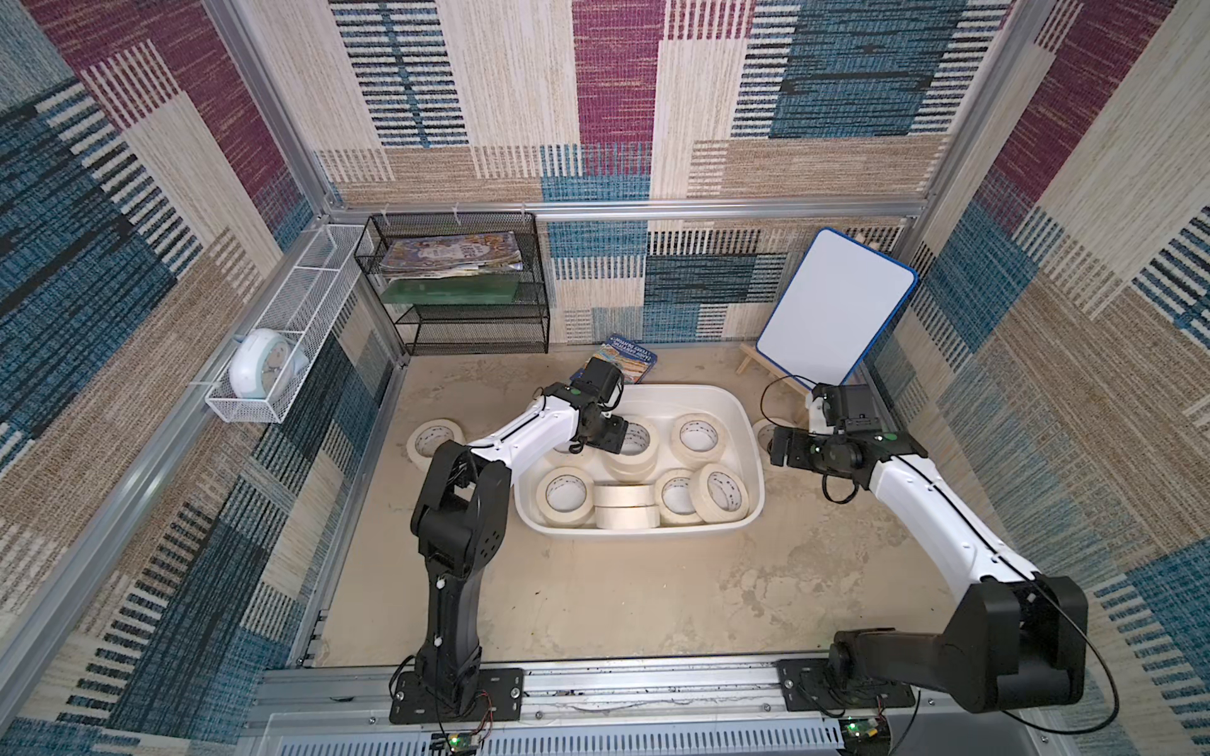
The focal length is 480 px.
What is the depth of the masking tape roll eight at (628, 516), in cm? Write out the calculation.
True size ≈ 11.7 cm
Edges: (595, 516), (660, 516)
Apparent size = 660 - 595 = 65 px
Depth = focal length * true size / apparent size = 480 * 11.7 / 65 = 86.4 cm
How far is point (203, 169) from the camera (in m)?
0.679
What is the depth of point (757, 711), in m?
0.743
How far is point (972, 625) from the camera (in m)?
0.424
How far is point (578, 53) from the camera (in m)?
0.767
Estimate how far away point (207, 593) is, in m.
0.669
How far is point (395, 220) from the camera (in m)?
0.950
